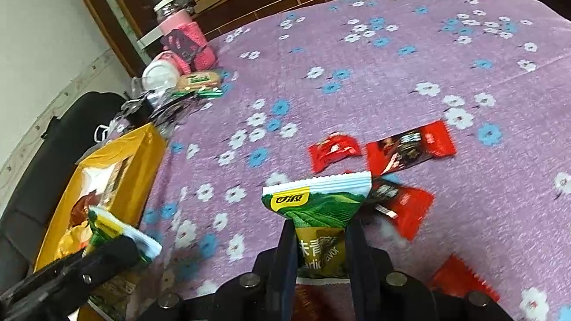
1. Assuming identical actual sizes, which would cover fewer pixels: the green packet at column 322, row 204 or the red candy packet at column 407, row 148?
the red candy packet
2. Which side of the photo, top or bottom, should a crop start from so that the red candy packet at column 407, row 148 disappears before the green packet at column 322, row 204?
top
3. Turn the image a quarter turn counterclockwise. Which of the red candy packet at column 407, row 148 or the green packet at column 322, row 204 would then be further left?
the red candy packet
